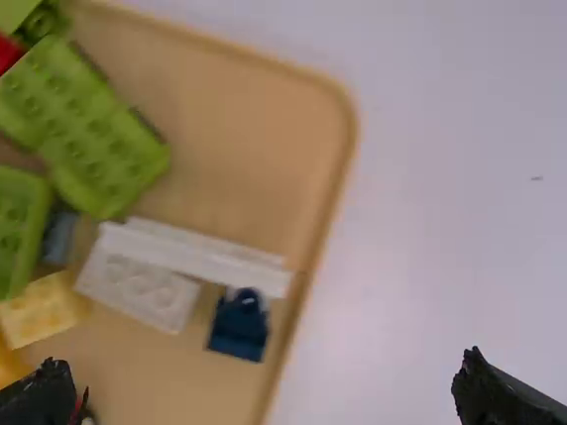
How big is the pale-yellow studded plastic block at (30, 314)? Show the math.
Physical size ≈ 4.3 cm
Edges: (1, 328), (74, 294)
Apparent size = √((74 − 1)² + (328 − 294)²) = 81 px
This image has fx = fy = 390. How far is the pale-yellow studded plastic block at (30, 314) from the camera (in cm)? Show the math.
Distance = focal length × physical size / apparent size = 390 × 4.3 / 81 = 20.7 cm
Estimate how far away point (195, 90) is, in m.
0.23
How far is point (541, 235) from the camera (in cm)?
24.1
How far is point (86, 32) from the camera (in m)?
0.22
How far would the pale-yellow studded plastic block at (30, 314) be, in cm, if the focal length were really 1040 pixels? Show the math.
Distance = focal length × physical size / apparent size = 1040 × 4.3 / 81 = 55.2 cm
